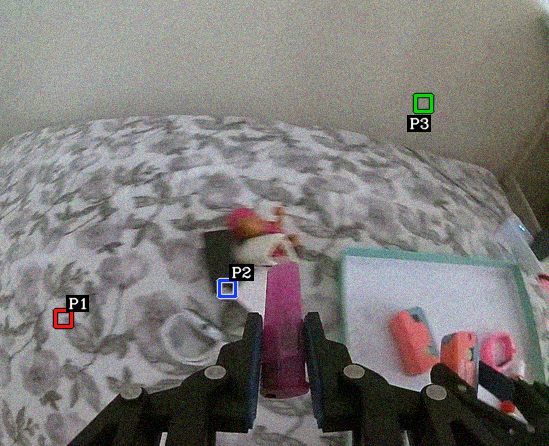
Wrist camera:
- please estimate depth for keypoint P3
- From the look of it, keypoint P3 is 434 mm from the camera.
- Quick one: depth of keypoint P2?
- The camera sees keypoint P2 at a depth of 243 mm.
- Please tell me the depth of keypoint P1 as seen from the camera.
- In camera coordinates, keypoint P1 has a depth of 224 mm.
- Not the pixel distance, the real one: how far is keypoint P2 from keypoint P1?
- The distance of keypoint P2 from keypoint P1 is about 199 mm.
